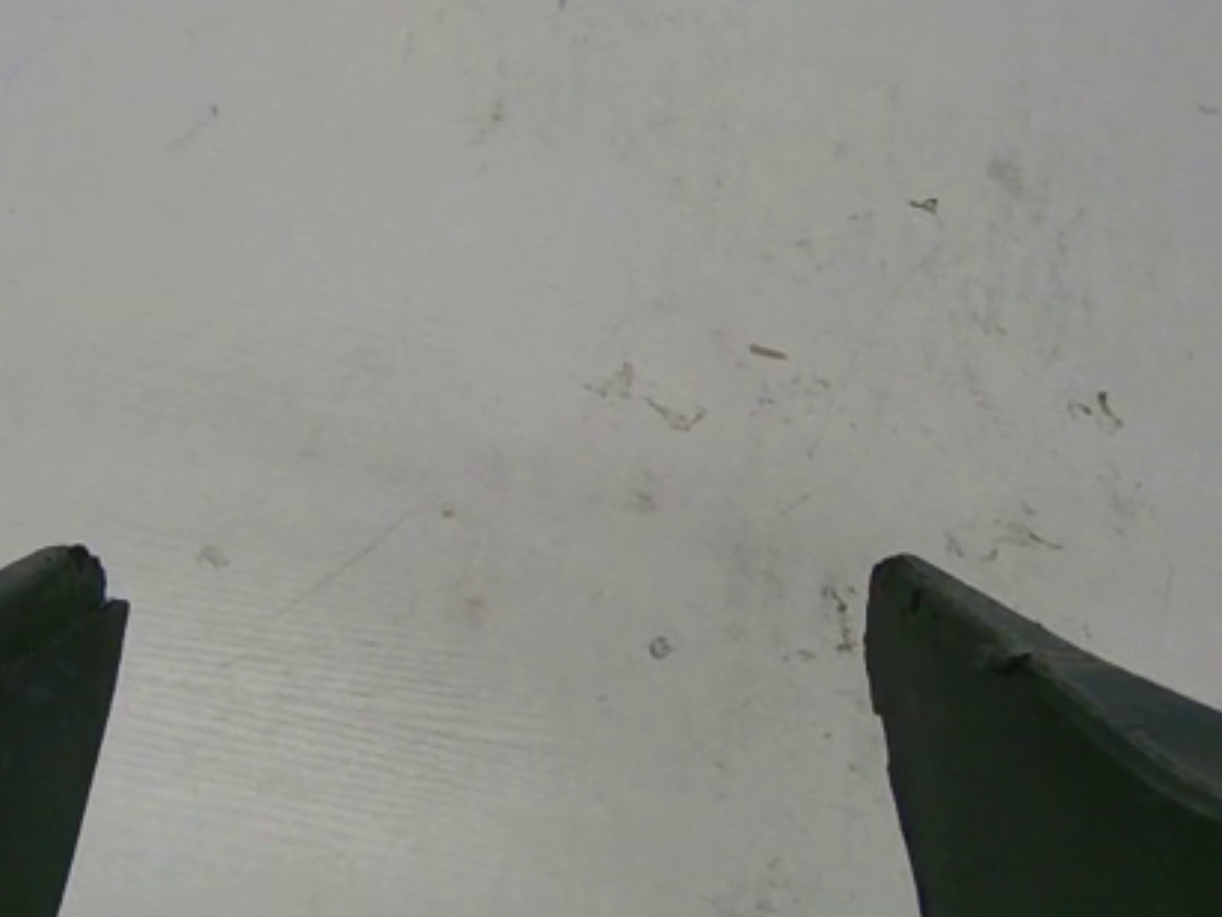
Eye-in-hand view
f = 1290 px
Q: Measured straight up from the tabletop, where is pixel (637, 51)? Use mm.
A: It's 0 millimetres up.
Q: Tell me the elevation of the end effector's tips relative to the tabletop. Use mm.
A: I'd estimate 234 millimetres.
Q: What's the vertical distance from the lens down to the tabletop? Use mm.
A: It's 378 millimetres up.
